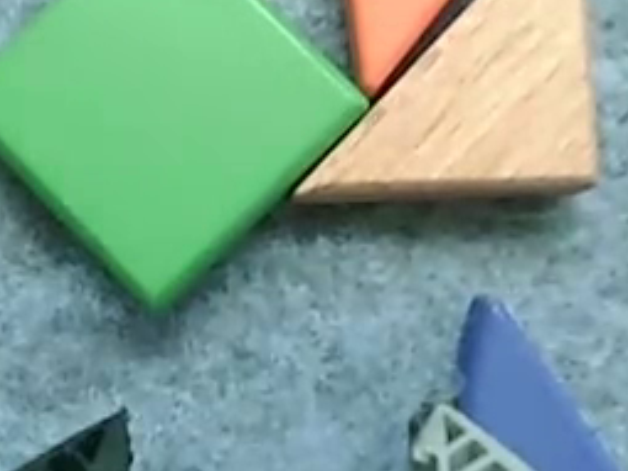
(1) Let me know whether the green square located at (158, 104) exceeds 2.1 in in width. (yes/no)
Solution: No
